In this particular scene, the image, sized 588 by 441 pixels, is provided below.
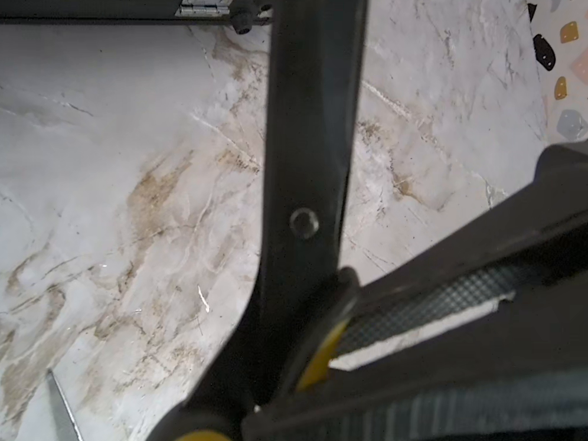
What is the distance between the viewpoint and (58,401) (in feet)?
0.69

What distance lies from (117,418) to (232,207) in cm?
14.6

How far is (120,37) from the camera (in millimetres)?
242

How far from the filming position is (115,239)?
233 mm

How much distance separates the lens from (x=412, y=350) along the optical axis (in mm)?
70

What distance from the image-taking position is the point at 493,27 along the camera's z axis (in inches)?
18.47

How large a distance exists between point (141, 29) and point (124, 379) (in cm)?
20.4

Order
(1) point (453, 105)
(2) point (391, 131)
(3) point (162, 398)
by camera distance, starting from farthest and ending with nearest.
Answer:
(1) point (453, 105) → (2) point (391, 131) → (3) point (162, 398)

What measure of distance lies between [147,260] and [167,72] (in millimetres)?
115

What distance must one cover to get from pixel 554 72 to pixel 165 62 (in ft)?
1.77

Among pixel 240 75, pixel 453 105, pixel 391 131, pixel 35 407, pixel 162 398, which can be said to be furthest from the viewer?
pixel 453 105

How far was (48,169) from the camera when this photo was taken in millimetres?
215

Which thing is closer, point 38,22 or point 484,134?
point 38,22

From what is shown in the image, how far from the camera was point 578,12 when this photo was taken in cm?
54.0

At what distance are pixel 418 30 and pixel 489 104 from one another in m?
0.12

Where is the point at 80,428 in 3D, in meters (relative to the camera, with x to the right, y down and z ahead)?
(-0.125, 0.114, 0.215)

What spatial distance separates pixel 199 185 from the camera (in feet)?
0.87

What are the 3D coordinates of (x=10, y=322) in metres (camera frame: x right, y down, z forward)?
(-0.154, 0.052, 0.200)

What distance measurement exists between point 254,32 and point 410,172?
0.18m

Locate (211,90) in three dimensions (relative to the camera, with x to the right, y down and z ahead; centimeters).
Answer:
(-5.8, -8.2, 27.4)

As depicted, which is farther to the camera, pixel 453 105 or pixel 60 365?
pixel 453 105

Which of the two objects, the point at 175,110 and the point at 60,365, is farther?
the point at 175,110

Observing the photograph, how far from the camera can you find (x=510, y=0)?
49.1 cm
